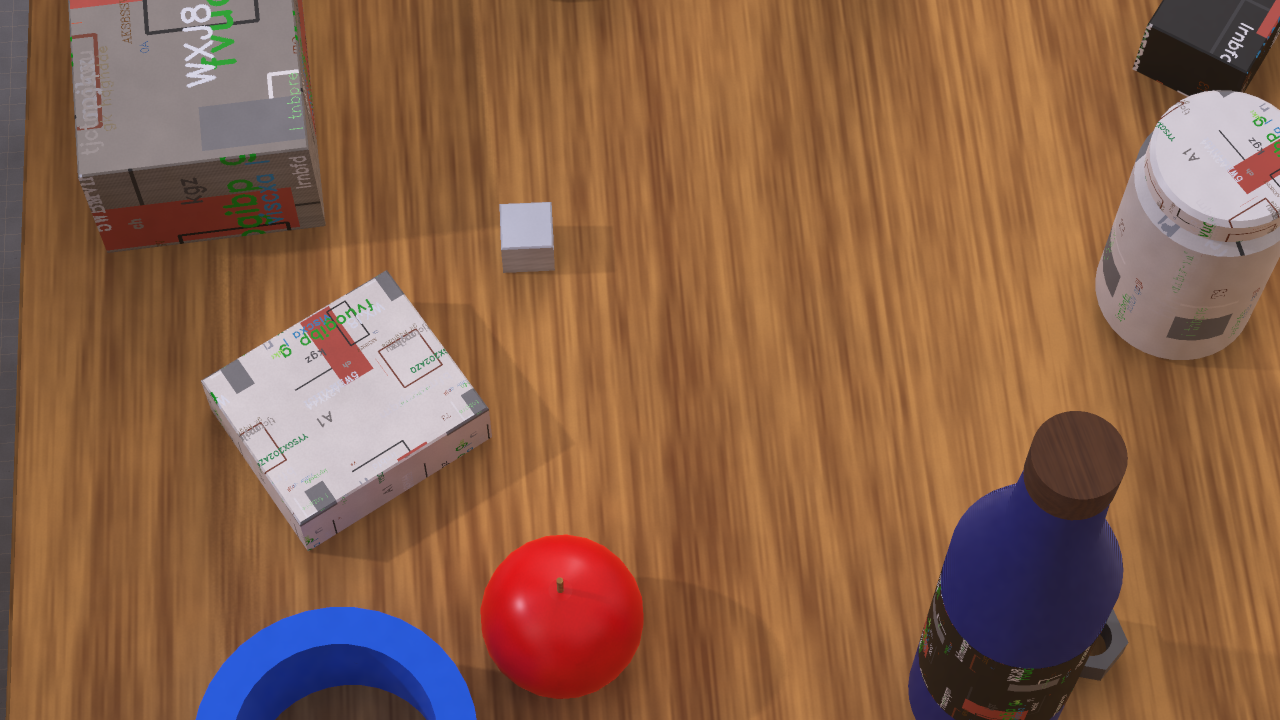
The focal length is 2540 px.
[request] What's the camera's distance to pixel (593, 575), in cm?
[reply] around 95.6 cm
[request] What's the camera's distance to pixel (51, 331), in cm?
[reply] around 106.1 cm
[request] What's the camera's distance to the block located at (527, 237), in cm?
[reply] around 105.7 cm
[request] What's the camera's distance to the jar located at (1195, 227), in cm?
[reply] around 96.1 cm
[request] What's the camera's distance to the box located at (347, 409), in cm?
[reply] around 101.4 cm
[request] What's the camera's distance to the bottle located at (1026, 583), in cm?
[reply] around 83.7 cm
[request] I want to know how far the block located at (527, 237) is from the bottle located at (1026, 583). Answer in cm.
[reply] around 30.7 cm
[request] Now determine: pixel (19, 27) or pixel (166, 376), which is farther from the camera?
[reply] pixel (19, 27)
